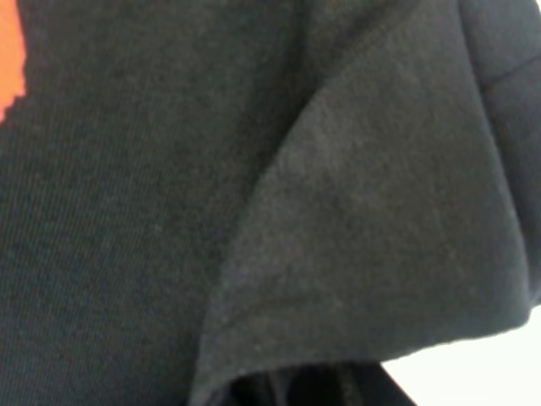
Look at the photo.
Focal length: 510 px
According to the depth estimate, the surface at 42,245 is 4 inches from the camera.
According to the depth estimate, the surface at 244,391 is 3 inches from the camera.
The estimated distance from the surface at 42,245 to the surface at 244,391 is 2 inches.
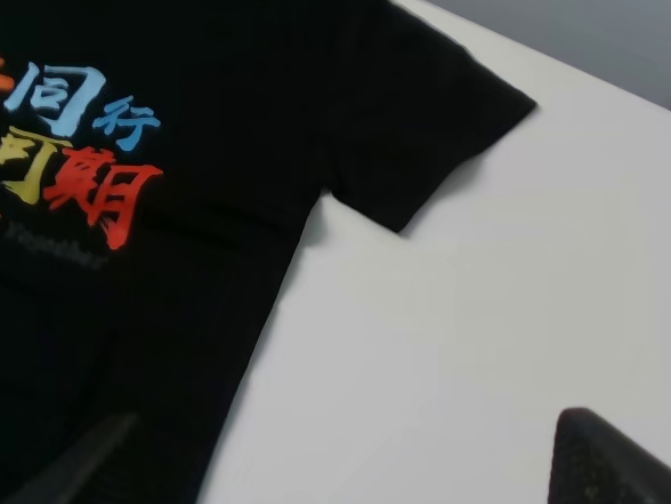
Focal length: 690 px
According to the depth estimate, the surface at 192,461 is 16 inches from the camera.
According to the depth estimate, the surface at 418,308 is 19 inches from the camera.
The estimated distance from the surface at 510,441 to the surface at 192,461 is 8 inches.
